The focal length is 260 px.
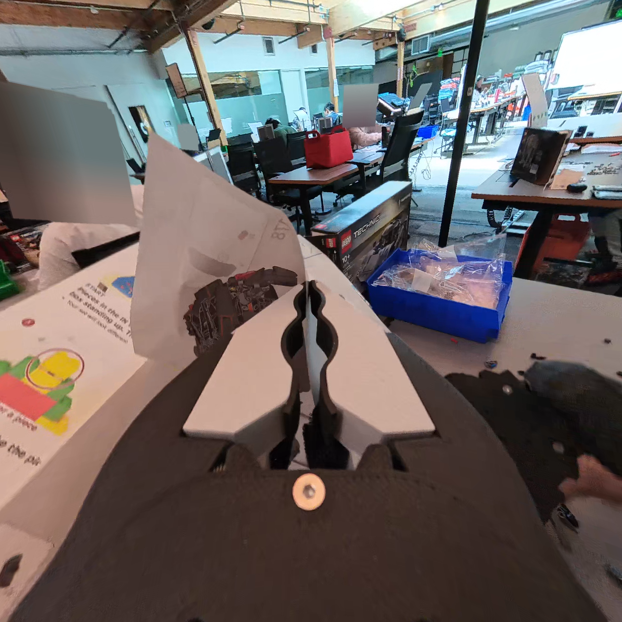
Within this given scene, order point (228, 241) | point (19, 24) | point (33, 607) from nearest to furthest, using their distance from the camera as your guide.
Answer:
point (33, 607) → point (228, 241) → point (19, 24)

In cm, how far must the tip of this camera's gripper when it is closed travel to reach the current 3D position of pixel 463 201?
391.1

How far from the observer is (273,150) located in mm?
3056

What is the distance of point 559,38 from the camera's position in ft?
14.731

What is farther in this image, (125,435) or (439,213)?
(439,213)

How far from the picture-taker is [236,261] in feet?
0.427

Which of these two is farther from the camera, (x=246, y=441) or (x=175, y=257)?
(x=175, y=257)

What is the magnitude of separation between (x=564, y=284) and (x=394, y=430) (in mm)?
2404

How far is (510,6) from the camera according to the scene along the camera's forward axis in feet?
14.919

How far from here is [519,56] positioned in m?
4.843

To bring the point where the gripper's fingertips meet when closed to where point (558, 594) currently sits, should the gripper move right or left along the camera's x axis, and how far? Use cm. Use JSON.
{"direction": "right", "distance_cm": 3.9}

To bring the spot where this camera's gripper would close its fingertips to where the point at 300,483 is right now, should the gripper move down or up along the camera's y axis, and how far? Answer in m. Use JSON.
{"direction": "down", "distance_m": 0.049}

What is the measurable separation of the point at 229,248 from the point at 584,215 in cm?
322.1

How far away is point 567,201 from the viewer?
1.301m

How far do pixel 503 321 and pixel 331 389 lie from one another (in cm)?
70.0

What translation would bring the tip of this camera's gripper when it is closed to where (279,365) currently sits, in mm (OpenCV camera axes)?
(-10, 33, -70)

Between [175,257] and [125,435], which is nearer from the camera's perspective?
[125,435]

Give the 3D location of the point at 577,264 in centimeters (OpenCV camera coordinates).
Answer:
(154.7, -27.0, 151.3)

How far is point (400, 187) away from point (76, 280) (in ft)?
2.348

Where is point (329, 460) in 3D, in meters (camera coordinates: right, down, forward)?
(0.015, 0.117, 0.204)

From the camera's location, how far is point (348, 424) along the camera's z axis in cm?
6.8

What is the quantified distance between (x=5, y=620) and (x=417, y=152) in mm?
4425

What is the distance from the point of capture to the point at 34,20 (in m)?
4.197

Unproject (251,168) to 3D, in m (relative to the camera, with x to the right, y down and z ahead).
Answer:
(-0.927, -2.203, 4.047)

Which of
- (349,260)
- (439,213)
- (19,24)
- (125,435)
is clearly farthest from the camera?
(19,24)

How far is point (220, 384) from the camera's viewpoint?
0.249 feet

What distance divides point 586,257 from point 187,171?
2728 mm
